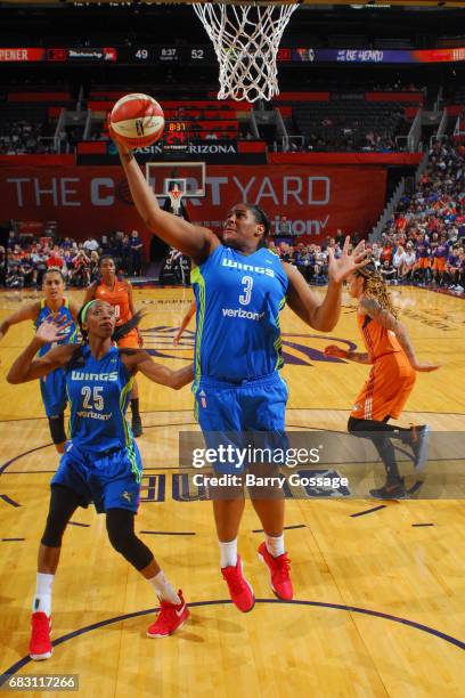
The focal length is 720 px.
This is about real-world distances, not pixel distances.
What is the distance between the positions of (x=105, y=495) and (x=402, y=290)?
17.5m

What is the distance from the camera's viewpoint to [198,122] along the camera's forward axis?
84.8ft

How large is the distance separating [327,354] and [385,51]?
29.4m

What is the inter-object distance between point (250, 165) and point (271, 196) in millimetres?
1284

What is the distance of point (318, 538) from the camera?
4.93 metres

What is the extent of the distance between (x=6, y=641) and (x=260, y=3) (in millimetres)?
6593

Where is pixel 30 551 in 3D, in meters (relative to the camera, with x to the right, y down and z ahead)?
(-1.32, 1.32, 4.69)

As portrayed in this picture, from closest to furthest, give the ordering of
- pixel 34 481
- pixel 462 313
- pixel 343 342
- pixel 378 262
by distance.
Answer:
pixel 34 481 < pixel 343 342 < pixel 462 313 < pixel 378 262

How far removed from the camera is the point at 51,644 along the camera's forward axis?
365 centimetres

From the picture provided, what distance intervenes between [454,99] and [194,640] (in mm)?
32399

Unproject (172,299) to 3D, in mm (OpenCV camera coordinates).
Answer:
(-1500, -1242, 18047)

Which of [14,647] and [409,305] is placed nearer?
[14,647]

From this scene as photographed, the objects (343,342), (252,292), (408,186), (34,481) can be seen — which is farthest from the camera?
(408,186)

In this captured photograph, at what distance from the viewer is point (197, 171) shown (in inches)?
939

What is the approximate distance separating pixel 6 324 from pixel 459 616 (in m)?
3.53

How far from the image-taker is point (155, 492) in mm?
5758

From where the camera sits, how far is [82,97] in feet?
99.5

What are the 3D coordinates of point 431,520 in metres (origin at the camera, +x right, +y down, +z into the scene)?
(1.44, 1.24, 5.21)

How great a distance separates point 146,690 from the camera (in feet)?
10.9

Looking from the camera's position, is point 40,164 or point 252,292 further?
point 40,164

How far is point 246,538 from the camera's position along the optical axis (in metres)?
4.90

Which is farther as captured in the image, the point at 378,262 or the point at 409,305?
the point at 378,262

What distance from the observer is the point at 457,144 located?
27.3m
